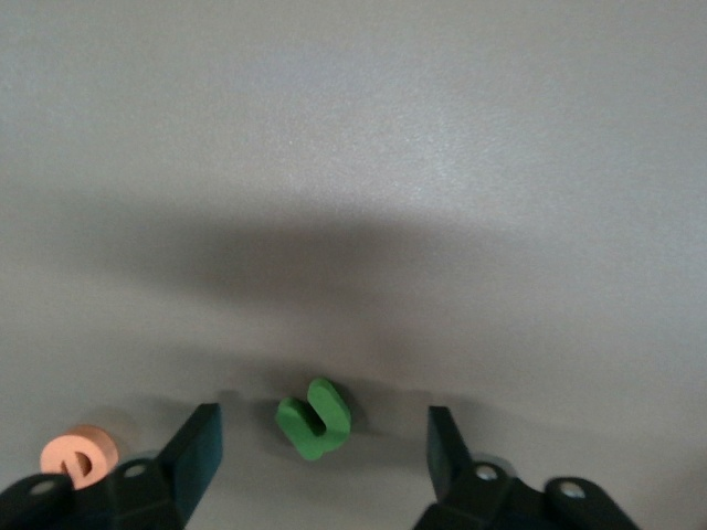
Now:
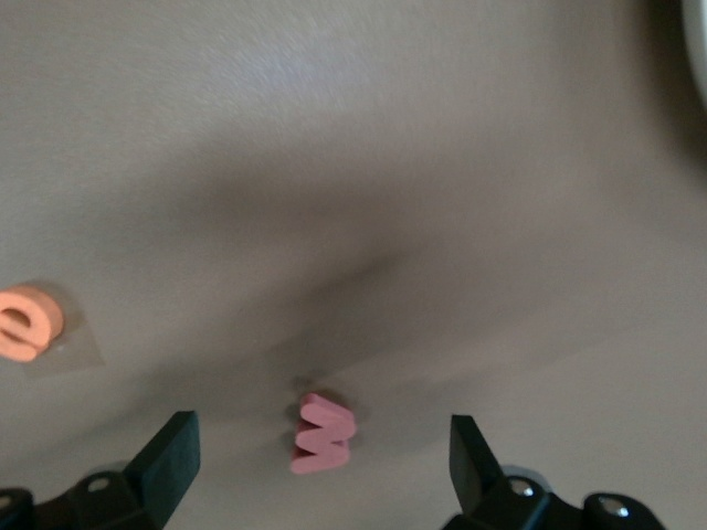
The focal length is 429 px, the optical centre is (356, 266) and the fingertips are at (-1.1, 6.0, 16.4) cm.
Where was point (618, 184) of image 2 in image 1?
out of view
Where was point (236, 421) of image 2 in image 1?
out of view
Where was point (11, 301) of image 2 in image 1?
[75, 445]
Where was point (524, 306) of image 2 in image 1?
out of view
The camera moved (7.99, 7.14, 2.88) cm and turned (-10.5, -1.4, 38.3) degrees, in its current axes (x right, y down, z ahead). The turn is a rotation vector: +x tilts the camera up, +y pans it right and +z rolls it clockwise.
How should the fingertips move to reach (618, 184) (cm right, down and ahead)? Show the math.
Match in image 1: out of view, so can't triangulate
Depth by eye ≈ 16.5 cm
Right of the camera = (x − centre x) × depth / focal length = (618 − 356) × 16.5 / 429 = 10.1 cm
Down from the camera = (y − centre y) × depth / focal length = (184 − 266) × 16.5 / 429 = -3.2 cm
From the fingertips = (right, down, depth) − fingertips = (10.1, -3.2, 16.5) − (-1.1, 6.0, 16.4) = (11.2, -9.2, 0.1) cm
Is that point where the fingertips would close? no
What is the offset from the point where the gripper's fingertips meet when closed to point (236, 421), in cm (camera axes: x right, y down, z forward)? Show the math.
Match in image 1: out of view, so can't triangulate
Depth by eye ≈ 18.0 cm
Right of the camera = (x − centre x) × depth / focal length = (236 − 356) × 18.0 / 429 = -5.0 cm
Down from the camera = (y − centre y) × depth / focal length = (421 − 266) × 18.0 / 429 = 6.5 cm
From the fingertips = (right, down, depth) − fingertips = (-5.0, 6.5, 18.0) − (-1.1, 6.0, 16.4) = (-3.9, 0.5, 1.6) cm
Is that point where the fingertips would close? no
